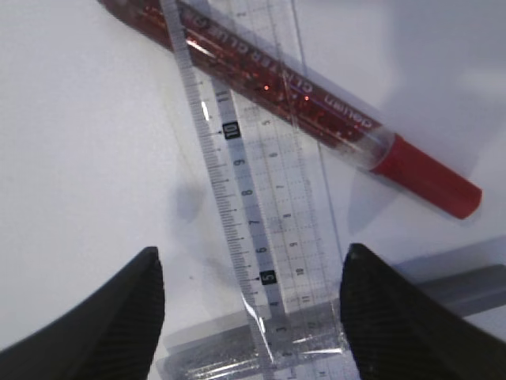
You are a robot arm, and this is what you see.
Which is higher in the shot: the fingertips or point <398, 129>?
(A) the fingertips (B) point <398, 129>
(B)
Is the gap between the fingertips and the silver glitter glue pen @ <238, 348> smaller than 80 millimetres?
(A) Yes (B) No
(A)
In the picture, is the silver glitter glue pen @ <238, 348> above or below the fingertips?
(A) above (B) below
(B)
